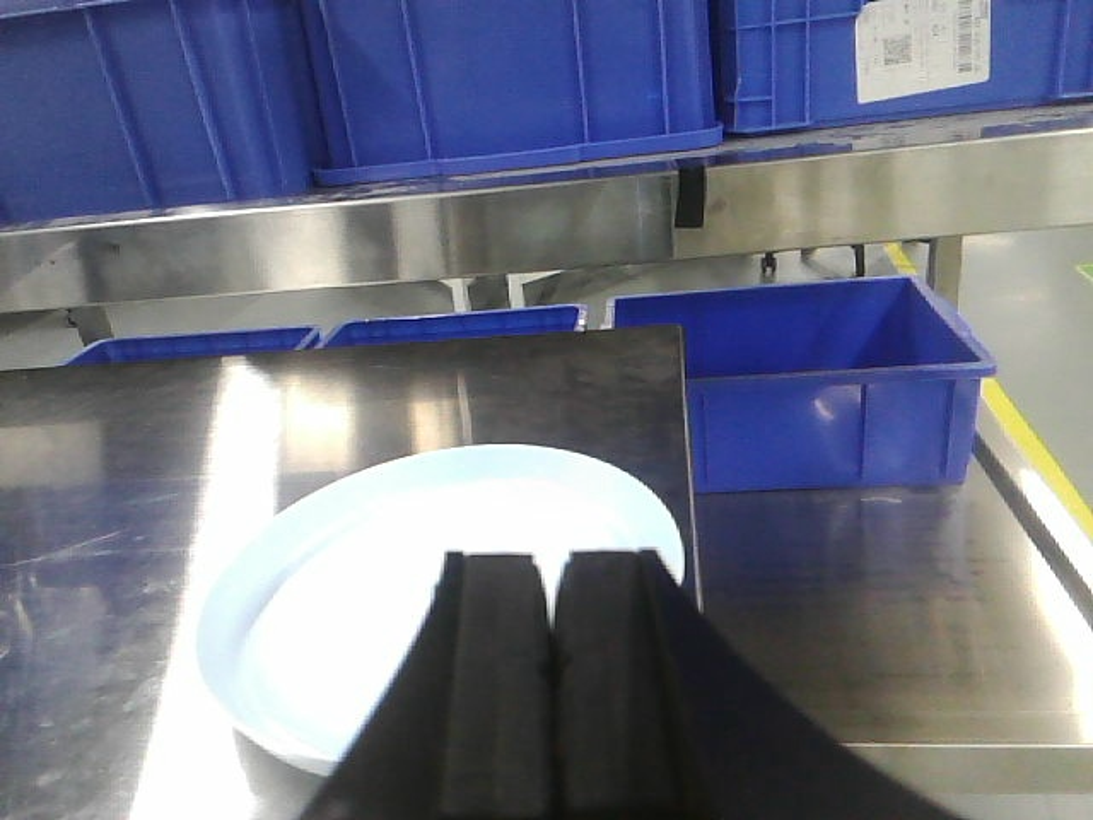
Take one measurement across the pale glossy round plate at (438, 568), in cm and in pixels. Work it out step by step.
Actual size ≈ 18.0 cm
Opposite edges: (213, 691), (618, 470)
Size in pixels = √((618 − 213)² + (691 − 470)²) = 461 px
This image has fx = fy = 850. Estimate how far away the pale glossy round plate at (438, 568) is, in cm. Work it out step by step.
Depth = focal length × actual size / size in pixels = 850 × 18.0 / 461 = 33.2 cm
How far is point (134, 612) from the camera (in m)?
0.37
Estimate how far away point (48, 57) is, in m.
0.65
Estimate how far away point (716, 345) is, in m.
1.29
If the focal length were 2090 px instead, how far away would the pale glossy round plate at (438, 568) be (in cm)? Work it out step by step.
Depth = focal length × actual size / size in pixels = 2090 × 18.0 / 461 = 81.6 cm
